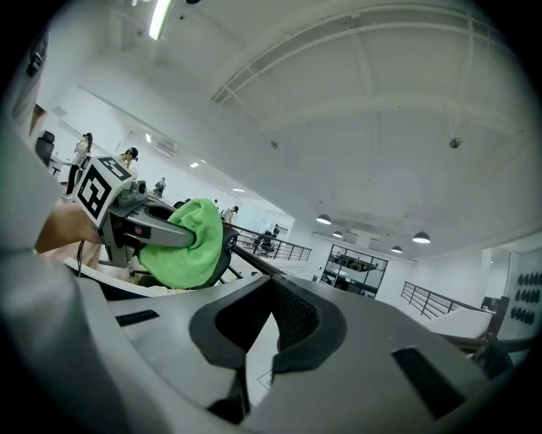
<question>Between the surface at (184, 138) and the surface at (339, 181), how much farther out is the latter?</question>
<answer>approx. 1.35 meters</answer>
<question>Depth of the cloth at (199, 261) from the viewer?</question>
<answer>approx. 0.17 meters</answer>
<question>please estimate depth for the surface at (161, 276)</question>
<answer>approx. 0.14 meters</answer>
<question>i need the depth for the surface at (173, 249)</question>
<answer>approx. 0.16 meters</answer>
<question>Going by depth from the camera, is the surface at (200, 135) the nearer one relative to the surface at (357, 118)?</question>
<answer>no</answer>
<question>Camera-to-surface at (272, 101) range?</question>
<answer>approx. 2.13 meters</answer>
